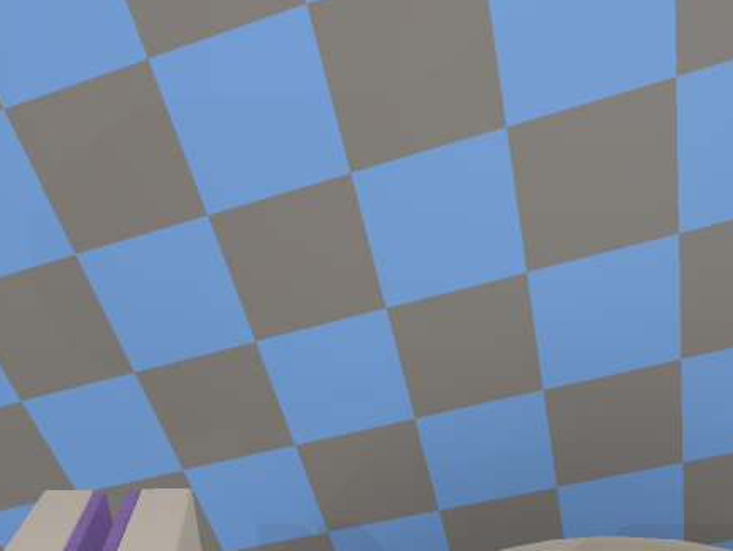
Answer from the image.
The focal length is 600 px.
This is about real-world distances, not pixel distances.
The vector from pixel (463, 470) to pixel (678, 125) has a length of 6.7 cm.
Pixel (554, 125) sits 9.2 cm from the camera.
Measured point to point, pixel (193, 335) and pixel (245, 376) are 1.2 cm apart.
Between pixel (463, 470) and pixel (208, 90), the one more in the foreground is pixel (208, 90).
